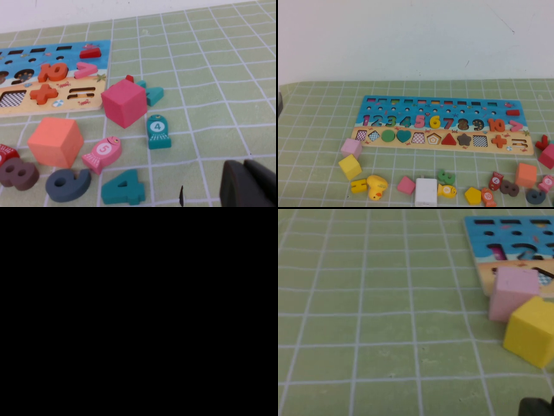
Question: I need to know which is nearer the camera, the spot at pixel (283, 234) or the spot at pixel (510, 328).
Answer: It looks like the spot at pixel (510, 328) is nearer.

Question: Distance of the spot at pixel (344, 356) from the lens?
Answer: That's 0.302 metres.

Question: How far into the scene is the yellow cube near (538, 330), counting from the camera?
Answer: It's roughly 0.284 metres from the lens.

